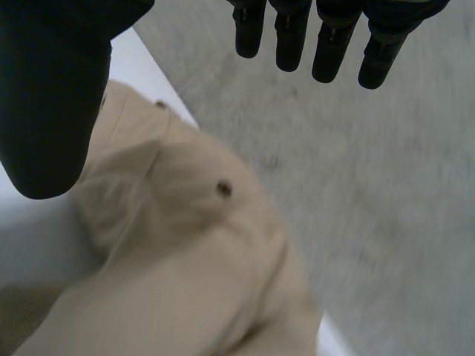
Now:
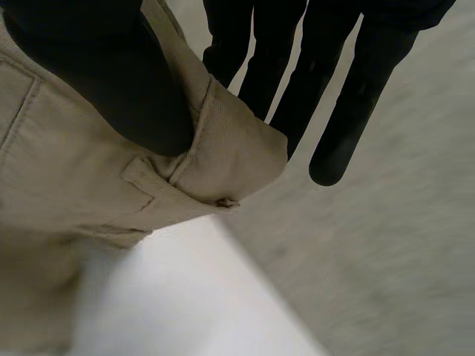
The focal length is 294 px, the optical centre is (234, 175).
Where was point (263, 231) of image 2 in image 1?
[254, 136]
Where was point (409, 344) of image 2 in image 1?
[415, 284]
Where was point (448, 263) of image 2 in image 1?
out of view
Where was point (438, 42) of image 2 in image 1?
out of view
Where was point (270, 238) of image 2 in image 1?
[263, 145]
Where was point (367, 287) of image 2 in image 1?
[378, 215]
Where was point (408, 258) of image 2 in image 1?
[440, 183]
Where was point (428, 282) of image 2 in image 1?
[459, 215]
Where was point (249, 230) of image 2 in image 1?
[236, 132]
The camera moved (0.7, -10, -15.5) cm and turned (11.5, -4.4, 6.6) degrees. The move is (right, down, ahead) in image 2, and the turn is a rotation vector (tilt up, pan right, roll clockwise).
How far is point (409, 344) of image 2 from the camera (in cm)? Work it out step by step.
Same point in image 1: (415, 284)
Lens distortion: small
With the camera's turn undone = (415, 284) rotated by (-11.5, 4.4, -6.6) degrees = (485, 339)
Shift in x = 485 - 409 = 76 px
Pixels from centre = 485 - 234 = 251 px
Depth = (focal length · move right - pixels from centre · move ahead) / shift = (294 · 0.7 - 251 · (-15.5)) / 76 = (205.8 - (-3890.5)) / 76 = 4096.3 / 76 = 53.9 cm
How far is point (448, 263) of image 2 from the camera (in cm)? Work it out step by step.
Same point in image 1: out of view, so can't triangulate
Depth by eye ≈ 51.8 cm
